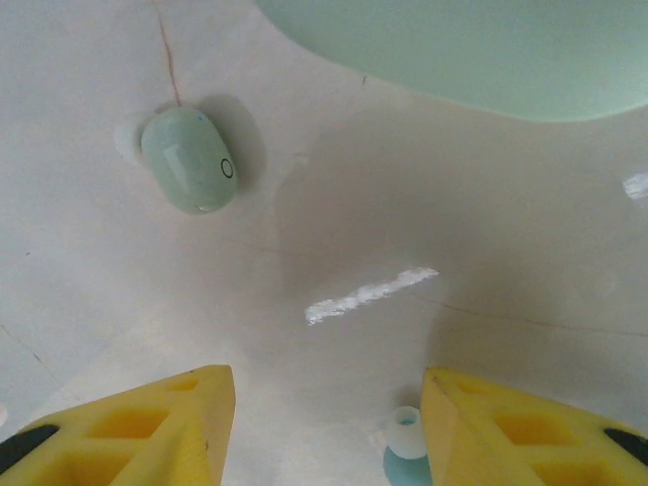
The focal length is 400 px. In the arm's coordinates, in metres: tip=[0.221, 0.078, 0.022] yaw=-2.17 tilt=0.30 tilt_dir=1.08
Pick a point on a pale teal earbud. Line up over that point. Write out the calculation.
Pale teal earbud: pixel (176, 142)
Spot straight below the gripper: (340, 351)
Gap right in the image ≈ -0.031 m
Gap up in the image ≈ 0.055 m
Image right, in the arm's axes = (cos(yaw), sin(yaw)) = (cos(-2.17), sin(-2.17)) = (-0.564, -0.826)
Image up, in the arm's axes = (-sin(yaw), cos(yaw)) = (0.826, -0.564)
Move = gap right * image right + gap up * image up = -0.031 * (-0.564, -0.826) + 0.055 * (0.826, -0.564) = (0.063, -0.005) m
Goal = tip + move = (0.221, 0.078) + (0.063, -0.005) = (0.284, 0.073) m
Distance to move = sqrt(0.063^2 + (-0.005)^2) = 0.063 m
Lined up before the move (within 0.02 m)? 0.063 >= 0.02, so no
